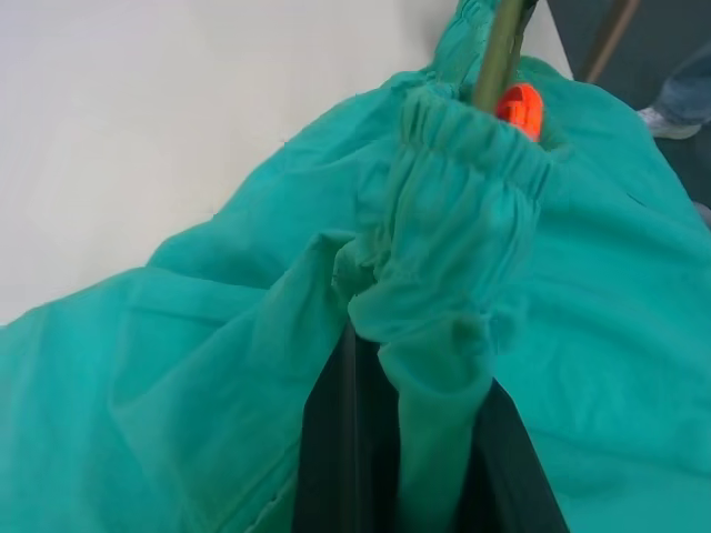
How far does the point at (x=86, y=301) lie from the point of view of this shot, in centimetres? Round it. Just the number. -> 14
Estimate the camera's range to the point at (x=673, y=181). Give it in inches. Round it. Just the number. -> 7
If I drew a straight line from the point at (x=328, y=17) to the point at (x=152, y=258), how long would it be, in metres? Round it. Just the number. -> 0.21
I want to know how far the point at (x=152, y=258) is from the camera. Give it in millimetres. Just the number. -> 152
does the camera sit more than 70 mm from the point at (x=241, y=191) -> Yes
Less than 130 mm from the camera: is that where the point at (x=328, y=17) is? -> No
